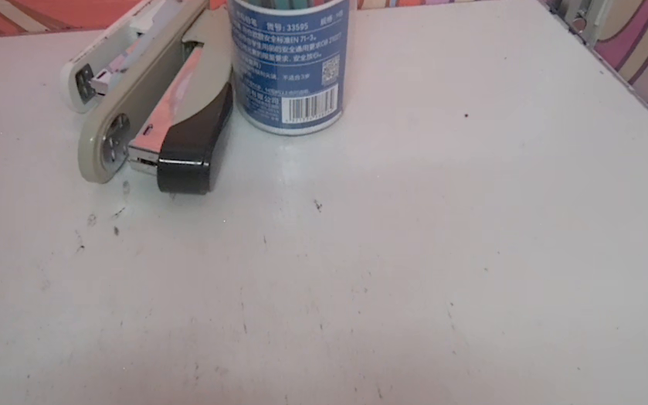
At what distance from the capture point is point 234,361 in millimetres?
198

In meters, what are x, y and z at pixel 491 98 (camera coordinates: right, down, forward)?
(0.099, -0.059, 0.321)

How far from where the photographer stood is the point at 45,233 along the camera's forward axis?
0.232 m

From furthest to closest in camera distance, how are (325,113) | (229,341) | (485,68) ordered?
(485,68), (325,113), (229,341)

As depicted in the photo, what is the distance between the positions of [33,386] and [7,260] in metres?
0.062

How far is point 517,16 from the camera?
15.50 inches

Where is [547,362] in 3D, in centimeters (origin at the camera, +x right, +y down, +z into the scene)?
(8.3, 5.6, 20.9)

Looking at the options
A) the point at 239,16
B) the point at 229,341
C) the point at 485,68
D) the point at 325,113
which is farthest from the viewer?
the point at 485,68

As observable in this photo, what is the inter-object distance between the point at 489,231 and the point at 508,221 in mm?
12

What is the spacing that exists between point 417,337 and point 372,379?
0.026 m

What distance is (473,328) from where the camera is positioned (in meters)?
0.216

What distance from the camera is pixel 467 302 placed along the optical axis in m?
0.224

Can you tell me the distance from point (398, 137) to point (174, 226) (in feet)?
0.429

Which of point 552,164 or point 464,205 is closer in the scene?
point 464,205

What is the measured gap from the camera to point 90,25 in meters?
0.391

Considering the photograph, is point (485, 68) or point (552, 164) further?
point (485, 68)

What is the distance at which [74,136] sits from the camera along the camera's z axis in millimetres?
277

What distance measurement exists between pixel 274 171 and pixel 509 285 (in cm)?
12.1

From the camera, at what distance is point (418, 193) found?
264 mm

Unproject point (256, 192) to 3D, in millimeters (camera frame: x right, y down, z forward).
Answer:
(-35, -5, 257)

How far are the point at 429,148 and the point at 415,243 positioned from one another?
0.065 meters

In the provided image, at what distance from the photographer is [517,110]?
31.4cm

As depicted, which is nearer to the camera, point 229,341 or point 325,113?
point 229,341
